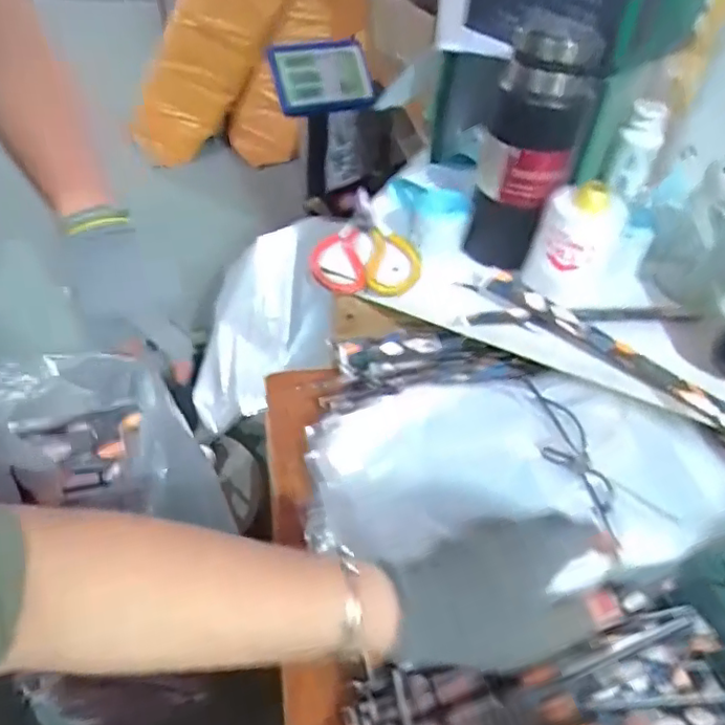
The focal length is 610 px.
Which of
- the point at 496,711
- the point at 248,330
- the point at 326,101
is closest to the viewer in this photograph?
the point at 496,711

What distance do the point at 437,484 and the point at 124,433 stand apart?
25.7 centimetres

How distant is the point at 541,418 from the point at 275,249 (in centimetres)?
66.8

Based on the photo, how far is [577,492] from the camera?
473 mm

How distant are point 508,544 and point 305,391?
28.8cm

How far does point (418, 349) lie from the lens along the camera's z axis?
0.617m

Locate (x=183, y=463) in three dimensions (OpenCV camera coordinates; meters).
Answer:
(-0.158, 0.090, 0.539)

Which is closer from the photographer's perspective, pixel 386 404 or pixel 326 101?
pixel 386 404

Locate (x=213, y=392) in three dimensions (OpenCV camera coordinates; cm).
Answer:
(-24.5, 4.9, 99.6)

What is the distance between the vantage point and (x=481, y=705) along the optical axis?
1.318 feet

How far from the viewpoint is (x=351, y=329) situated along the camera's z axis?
635mm

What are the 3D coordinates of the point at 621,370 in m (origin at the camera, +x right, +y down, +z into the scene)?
(0.220, 0.007, 0.516)

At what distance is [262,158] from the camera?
2.024 metres

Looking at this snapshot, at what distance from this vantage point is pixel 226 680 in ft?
2.583

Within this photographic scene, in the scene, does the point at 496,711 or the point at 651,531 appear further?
the point at 651,531

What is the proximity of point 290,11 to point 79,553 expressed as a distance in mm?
1675

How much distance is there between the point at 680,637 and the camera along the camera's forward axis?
0.435 meters

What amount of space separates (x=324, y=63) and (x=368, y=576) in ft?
4.291

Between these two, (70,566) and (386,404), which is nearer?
(70,566)

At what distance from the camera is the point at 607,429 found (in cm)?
51.7

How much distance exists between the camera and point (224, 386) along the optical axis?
39.18 inches

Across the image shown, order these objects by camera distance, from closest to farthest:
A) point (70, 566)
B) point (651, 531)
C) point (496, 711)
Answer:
point (70, 566) → point (496, 711) → point (651, 531)

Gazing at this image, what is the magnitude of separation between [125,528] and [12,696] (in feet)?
2.519
